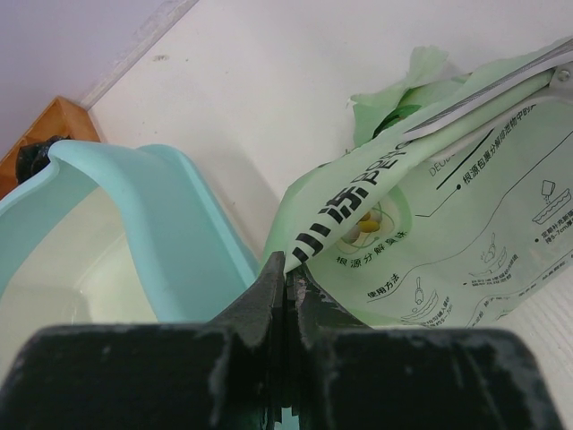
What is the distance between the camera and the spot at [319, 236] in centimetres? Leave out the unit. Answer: 12.2
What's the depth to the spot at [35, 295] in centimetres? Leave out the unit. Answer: 42.2
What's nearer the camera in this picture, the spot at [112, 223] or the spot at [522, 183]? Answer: spot at [522, 183]
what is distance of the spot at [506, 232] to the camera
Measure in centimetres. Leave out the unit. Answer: 17.1
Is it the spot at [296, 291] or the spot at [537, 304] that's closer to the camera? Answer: spot at [296, 291]
